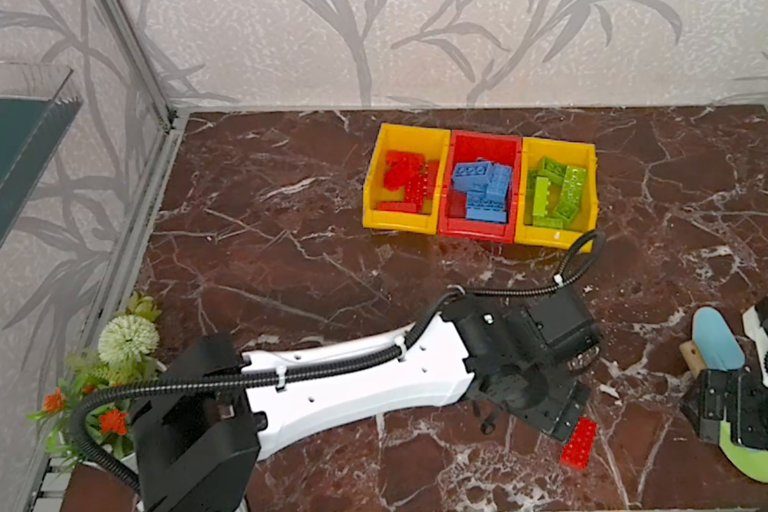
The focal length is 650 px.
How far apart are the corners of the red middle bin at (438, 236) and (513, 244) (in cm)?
11.8
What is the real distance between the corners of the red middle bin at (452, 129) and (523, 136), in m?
0.118
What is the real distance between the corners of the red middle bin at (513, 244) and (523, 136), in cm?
18.2
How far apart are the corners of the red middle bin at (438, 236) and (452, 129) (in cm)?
18.4
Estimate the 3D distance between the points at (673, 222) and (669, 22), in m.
0.349
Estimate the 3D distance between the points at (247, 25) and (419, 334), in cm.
77.6
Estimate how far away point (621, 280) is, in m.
0.999
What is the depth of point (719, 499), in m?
0.813
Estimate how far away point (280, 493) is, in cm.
81.2
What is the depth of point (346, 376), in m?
0.476
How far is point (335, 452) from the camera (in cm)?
84.2
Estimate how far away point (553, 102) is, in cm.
126.0
